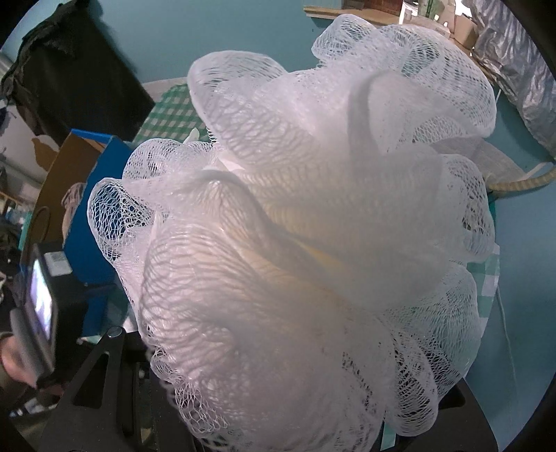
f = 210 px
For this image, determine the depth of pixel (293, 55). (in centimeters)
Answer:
The camera is 59.6 centimeters from pixel (293, 55).
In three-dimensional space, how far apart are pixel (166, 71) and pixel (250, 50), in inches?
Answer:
It's about 20.1 inches.
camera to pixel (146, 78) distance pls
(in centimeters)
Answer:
Depth: 84.5 centimeters.
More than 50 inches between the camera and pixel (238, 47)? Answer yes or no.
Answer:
no
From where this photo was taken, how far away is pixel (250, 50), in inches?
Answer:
Roughly 24.3 inches from the viewpoint.
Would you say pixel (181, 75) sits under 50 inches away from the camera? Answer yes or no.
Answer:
yes
